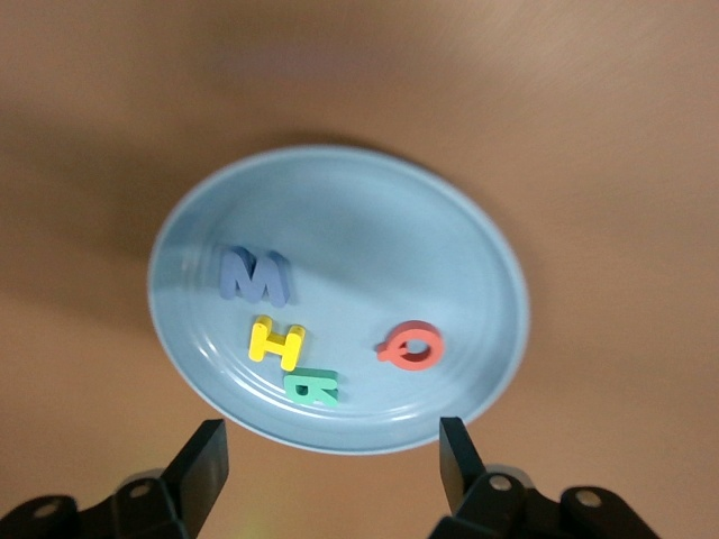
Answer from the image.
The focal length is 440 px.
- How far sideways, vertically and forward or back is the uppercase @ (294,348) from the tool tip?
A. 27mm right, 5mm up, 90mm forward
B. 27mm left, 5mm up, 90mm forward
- B. 27mm left, 5mm up, 90mm forward
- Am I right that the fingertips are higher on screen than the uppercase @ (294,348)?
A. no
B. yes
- A. no
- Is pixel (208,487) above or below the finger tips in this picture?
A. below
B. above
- A. below
